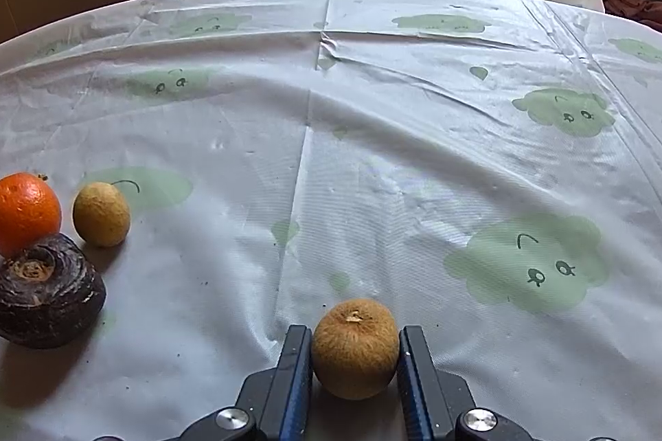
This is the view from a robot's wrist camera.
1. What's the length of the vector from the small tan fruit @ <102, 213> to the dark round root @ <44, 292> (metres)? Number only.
0.04
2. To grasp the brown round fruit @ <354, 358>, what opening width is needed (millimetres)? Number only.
24
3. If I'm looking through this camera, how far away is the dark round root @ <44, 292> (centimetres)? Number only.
11
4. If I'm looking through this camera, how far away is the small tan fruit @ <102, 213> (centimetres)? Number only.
14
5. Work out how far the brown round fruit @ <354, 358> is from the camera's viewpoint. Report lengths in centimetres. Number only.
11
